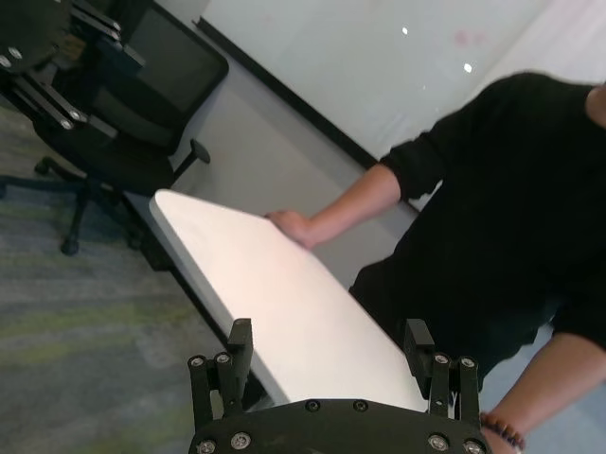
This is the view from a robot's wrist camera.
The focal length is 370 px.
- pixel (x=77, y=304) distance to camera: 1.35 m
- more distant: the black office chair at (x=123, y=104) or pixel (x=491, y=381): the black office chair at (x=123, y=104)
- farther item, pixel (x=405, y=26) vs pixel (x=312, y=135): pixel (x=312, y=135)
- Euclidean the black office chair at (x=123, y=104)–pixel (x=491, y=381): 1.79 m
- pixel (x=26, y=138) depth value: 1.85 m
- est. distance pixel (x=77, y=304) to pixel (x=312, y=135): 1.11 m
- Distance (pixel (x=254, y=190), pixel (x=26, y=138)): 1.21 m
